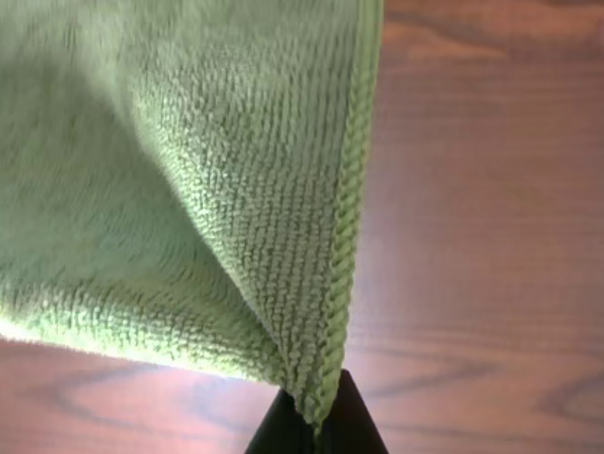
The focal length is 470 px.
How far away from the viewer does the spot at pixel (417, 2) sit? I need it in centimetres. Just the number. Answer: 19.4
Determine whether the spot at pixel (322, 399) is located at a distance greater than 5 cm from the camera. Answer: yes
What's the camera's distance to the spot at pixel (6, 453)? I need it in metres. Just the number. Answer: 0.351
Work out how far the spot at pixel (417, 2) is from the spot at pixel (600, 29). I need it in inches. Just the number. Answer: 3.1
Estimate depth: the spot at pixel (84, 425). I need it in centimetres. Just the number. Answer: 33.1
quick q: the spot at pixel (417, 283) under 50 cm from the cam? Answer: yes
